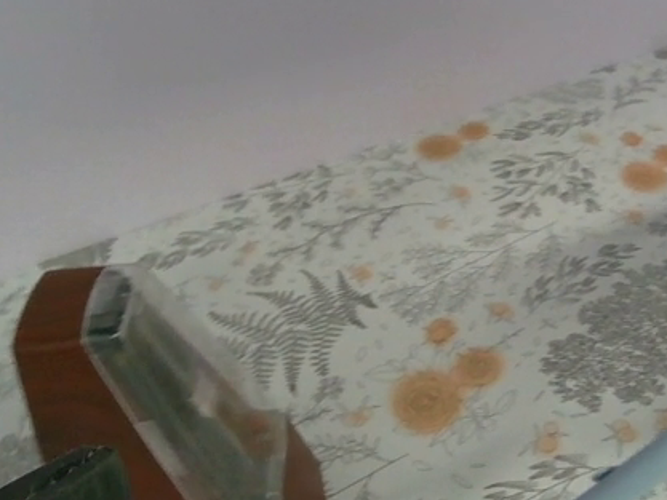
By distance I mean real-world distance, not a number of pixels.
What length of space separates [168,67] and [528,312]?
0.311 m

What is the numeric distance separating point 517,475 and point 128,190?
14.37 inches

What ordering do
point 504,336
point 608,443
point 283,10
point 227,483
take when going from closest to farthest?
point 227,483 < point 608,443 < point 504,336 < point 283,10

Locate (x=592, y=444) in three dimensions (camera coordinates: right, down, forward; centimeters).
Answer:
(15.1, 11.4, 38.8)

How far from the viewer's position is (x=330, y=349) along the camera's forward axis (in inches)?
18.52

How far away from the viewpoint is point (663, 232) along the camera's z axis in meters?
0.499

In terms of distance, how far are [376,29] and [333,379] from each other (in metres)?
0.284

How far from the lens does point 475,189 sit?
0.568m

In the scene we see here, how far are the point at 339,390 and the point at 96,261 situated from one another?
0.237 metres

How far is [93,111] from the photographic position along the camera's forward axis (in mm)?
519

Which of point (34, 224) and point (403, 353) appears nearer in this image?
point (403, 353)

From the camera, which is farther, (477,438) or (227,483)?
(477,438)

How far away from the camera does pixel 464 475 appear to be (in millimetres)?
390

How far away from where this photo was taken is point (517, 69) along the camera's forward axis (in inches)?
25.13

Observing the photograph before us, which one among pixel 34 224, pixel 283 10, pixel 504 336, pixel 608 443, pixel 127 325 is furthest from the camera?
pixel 34 224

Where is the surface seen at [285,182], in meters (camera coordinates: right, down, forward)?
(-0.039, -0.058, 0.608)

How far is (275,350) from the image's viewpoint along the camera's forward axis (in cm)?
47.8

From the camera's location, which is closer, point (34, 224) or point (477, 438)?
point (477, 438)

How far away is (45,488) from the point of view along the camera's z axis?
8.5 cm

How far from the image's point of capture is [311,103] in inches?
22.81

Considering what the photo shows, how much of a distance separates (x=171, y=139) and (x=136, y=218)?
7.5 cm

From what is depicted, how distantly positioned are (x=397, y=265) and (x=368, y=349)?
7.8 centimetres

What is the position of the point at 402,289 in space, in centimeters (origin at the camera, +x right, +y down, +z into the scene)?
(5.1, 2.9, 50.0)
